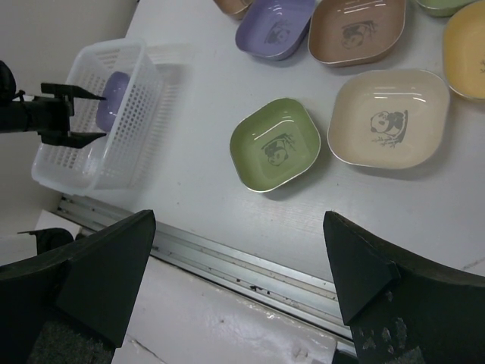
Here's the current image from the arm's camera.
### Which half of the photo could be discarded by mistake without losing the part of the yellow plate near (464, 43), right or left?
left

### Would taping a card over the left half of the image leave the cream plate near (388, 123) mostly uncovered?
yes

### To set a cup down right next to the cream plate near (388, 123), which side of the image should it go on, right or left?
right

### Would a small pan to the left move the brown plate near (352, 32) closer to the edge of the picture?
yes

